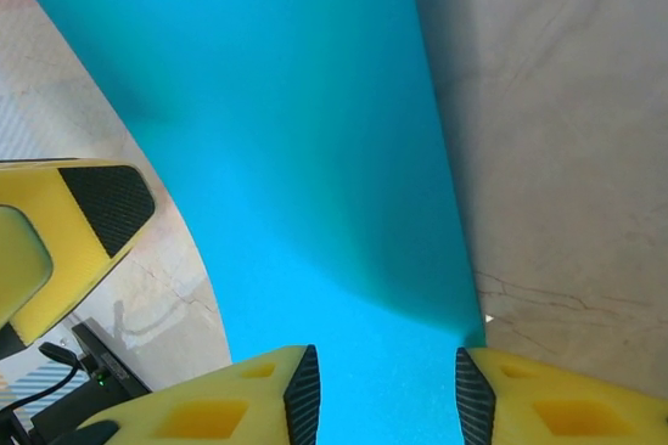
Q: how far r the fingers from the teal sheet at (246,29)
A: ~70 mm
